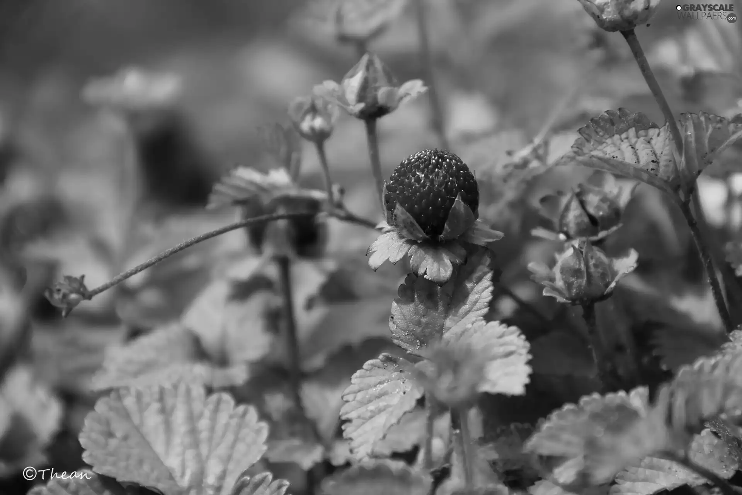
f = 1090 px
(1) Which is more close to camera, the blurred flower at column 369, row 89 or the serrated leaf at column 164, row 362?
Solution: Looks like the blurred flower.
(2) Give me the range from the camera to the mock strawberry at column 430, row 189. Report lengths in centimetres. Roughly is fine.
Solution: I'd estimate 14 centimetres.
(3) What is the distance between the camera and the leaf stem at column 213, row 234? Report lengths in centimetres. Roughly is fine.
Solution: Close to 15 centimetres.
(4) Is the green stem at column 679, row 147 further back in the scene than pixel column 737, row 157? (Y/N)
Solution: N
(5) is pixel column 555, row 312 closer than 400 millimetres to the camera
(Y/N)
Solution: Y
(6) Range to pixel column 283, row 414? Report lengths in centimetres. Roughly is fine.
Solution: 17 centimetres from the camera.
